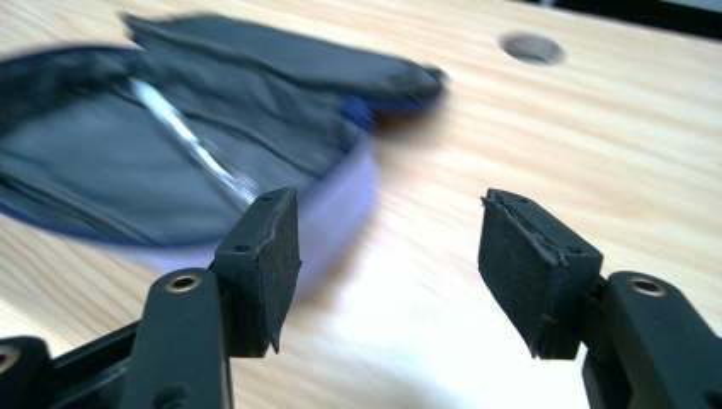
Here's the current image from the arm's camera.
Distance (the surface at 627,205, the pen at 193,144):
24.4 centimeters
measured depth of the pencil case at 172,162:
20.5 centimeters
